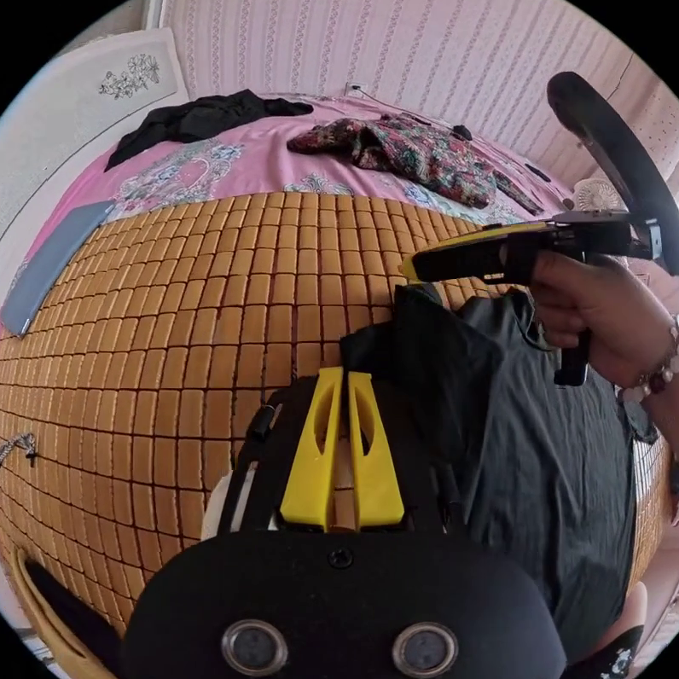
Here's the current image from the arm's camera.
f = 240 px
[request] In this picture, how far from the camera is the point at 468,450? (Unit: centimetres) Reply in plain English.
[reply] The point at 468,450 has a depth from the camera of 16.4 centimetres.
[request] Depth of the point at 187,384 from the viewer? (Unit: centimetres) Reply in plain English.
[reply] From where the picture was taken, the point at 187,384 is about 18.4 centimetres away.
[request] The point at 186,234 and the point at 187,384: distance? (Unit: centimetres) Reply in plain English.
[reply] A straight line from the point at 186,234 to the point at 187,384 would be 21.2 centimetres long.
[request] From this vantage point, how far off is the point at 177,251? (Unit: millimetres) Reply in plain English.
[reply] The range from the camera to the point at 177,251 is 255 millimetres.
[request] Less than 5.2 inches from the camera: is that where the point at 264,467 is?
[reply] yep
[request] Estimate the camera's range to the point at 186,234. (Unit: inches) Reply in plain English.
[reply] The point at 186,234 sits 10.7 inches from the camera.
